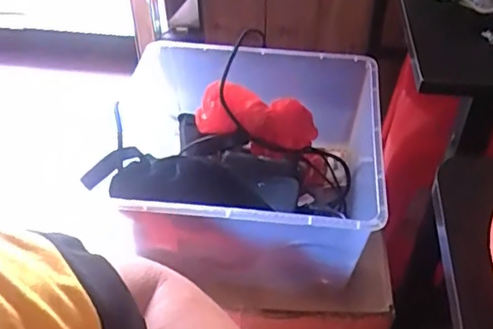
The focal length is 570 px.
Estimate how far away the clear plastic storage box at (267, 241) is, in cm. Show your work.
Endpoints: (111, 202), (387, 202)
Actual size ≈ 33.5 cm
Apparent size = 387 − 111 = 276 px
Depth = focal length × actual size / apparent size = 570 × 33.5 / 276 = 69.2 cm
